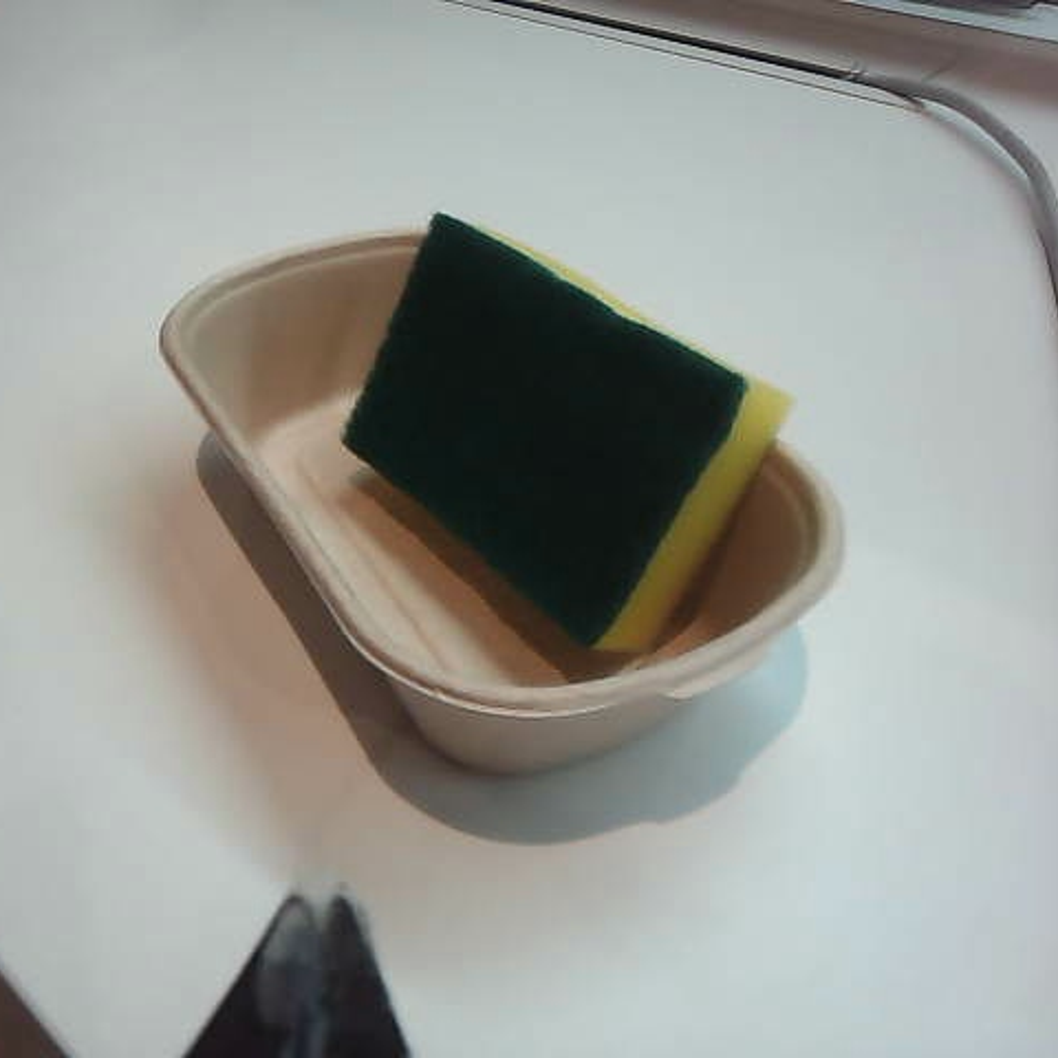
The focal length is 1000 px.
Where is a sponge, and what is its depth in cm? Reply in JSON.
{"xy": [565, 435], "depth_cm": 23.8}
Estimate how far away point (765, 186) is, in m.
0.449
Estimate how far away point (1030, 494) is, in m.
0.291
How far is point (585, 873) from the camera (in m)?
0.208
